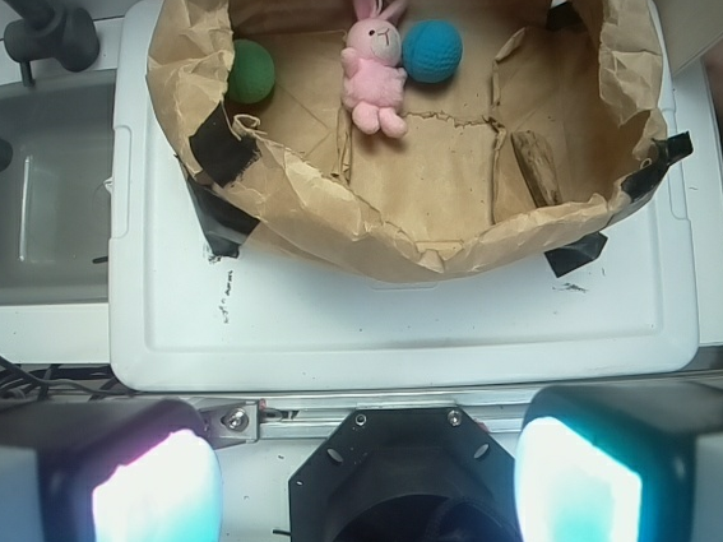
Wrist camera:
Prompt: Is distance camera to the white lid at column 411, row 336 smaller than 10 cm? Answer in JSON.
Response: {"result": false}

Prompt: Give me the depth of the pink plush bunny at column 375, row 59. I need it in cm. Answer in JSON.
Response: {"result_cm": 27.3}

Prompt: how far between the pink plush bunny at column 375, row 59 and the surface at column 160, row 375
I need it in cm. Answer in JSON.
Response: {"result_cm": 26.0}

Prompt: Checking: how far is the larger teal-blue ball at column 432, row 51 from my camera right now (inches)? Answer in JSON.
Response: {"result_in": 10.8}

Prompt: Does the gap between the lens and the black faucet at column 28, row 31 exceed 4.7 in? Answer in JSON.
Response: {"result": true}

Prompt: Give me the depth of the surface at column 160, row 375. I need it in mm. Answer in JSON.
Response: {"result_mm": 287}

